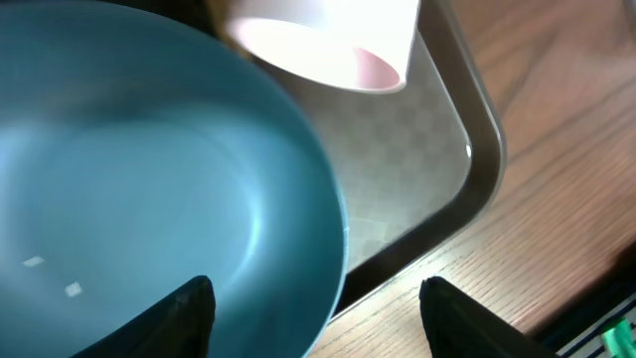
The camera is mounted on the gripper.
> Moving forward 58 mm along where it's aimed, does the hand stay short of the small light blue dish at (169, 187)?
yes
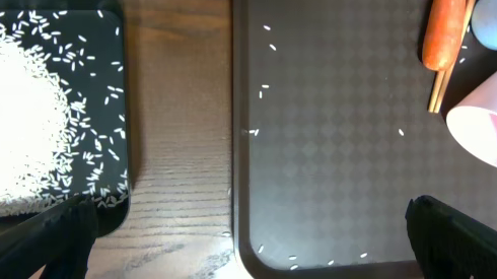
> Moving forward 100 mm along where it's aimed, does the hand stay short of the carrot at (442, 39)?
yes
